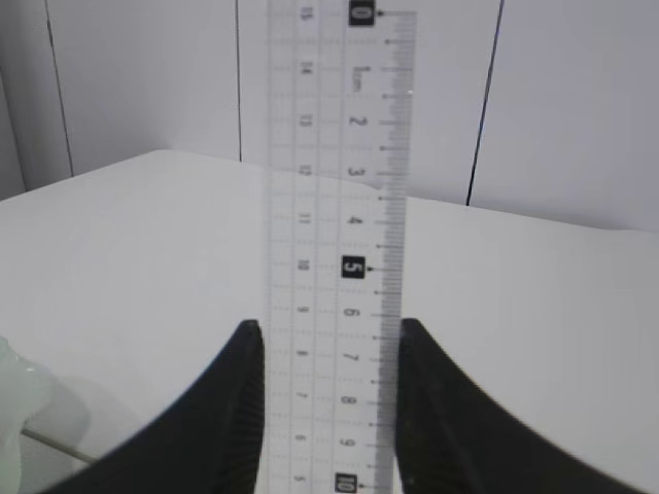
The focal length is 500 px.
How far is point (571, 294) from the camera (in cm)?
52.0
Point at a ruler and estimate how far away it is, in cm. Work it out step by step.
Position in the image: (340, 54)
Edges: (268, 245), (403, 248)
Apparent size = sqrt((403 - 268)^2 + (248 - 245)^2) = 135 px
Physical size: about 3.0 cm
Distance = focal length * physical size / apparent size = 500 * 3.0 / 135 = 11.1 cm
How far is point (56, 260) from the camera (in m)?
0.55
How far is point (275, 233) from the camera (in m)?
0.11
